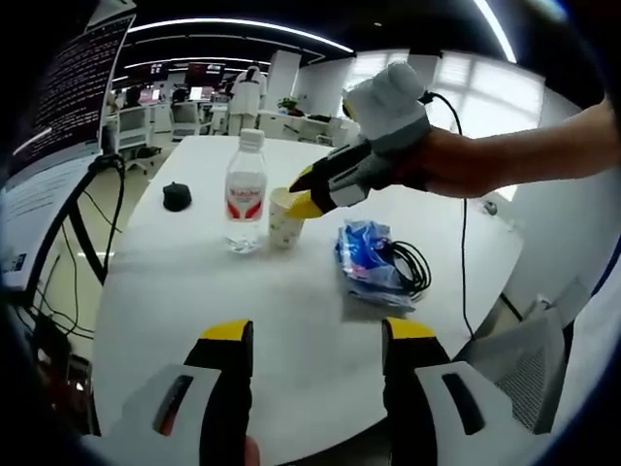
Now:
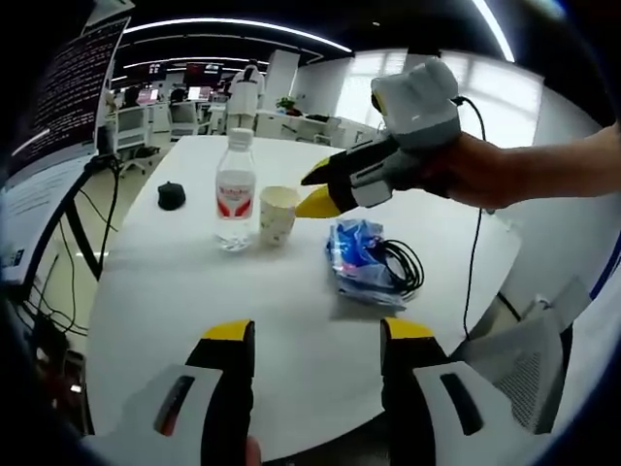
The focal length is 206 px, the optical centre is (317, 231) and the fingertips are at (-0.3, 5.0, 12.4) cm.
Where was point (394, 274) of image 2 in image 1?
[403, 275]
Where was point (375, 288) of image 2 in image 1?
[385, 290]
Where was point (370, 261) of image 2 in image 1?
[379, 263]
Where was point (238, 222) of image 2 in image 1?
[248, 224]
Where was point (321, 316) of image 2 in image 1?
[329, 317]
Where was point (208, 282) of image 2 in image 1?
[217, 285]
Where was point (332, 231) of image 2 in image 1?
[340, 233]
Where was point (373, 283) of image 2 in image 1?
[382, 285]
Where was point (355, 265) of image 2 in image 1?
[365, 267]
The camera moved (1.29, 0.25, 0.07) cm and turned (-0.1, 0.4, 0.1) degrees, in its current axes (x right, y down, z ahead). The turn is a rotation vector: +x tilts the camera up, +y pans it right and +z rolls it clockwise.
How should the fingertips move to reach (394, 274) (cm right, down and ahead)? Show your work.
Match in image 1: (403, 275)
Lens distortion: small
Without the rotation = (403, 275) rotated by (0.1, -0.4, -0.1) degrees = (401, 274)
Disparity in x = 401 - 394 = 7 px, too small to triangulate
Depth ≈ 30.7 cm
Right of the camera ≈ 12.3 cm
Down from the camera ≈ 6.8 cm
From the fingertips = (right, down, depth) - fingertips = (12.3, 6.8, 30.7) - (-0.3, 5.0, 12.4) = (12.6, 1.8, 18.3) cm
Between the fingers? no
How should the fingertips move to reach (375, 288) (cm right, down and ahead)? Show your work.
Match in image 1: (385, 290)
Lens distortion: small
Without the rotation = (385, 290) rotated by (0.1, -0.4, -0.1) degrees = (383, 289)
Disparity in x = 383 - 375 = 8 px, too small to triangulate
Depth ≈ 29.0 cm
Right of the camera ≈ 8.7 cm
Down from the camera ≈ 8.6 cm
From the fingertips = (right, down, depth) - fingertips = (8.7, 8.6, 29.0) - (-0.3, 5.0, 12.4) = (9.0, 3.6, 16.6) cm
Between the fingers? no
